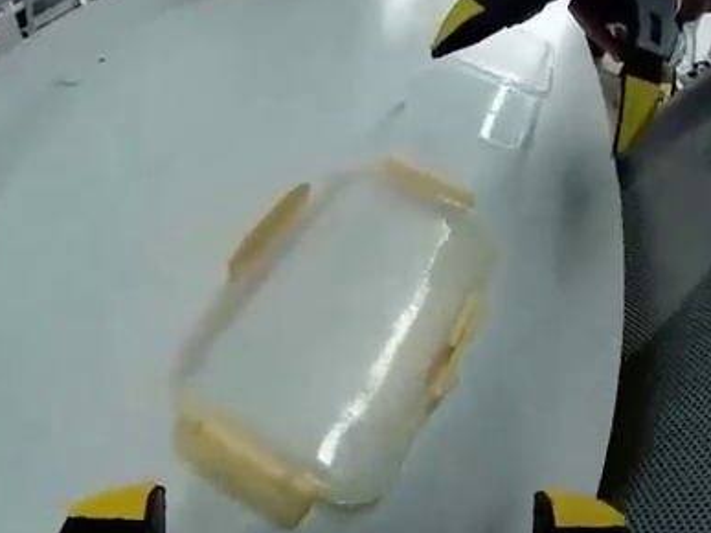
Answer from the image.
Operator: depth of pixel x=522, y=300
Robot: Approx. 7.9 inches
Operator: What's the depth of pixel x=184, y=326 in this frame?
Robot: Approx. 6.9 inches
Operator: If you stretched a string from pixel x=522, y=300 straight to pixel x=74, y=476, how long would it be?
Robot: Approx. 9.7 inches
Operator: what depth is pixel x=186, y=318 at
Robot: Approx. 7.0 inches
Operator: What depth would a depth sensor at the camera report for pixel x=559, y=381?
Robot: Approx. 6.8 inches
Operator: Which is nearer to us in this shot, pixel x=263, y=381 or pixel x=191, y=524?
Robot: Pixel x=191, y=524
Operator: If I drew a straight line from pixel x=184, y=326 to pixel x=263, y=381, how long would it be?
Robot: Approx. 2.0 inches
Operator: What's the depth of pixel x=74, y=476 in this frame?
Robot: Approx. 4.9 inches
